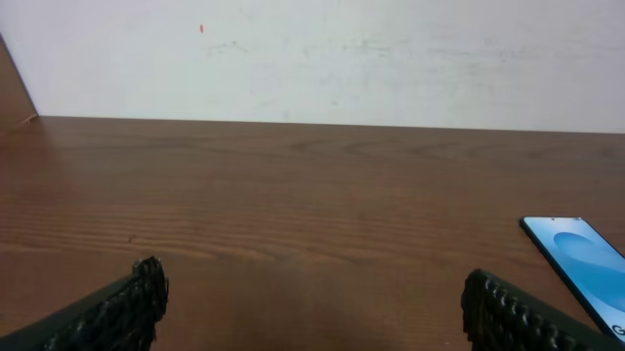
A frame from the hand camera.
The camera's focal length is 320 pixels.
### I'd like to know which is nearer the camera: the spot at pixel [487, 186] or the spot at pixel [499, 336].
The spot at pixel [499, 336].

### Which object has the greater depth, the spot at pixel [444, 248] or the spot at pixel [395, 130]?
That would be the spot at pixel [395, 130].

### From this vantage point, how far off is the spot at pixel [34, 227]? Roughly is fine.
Looks like 14 inches.

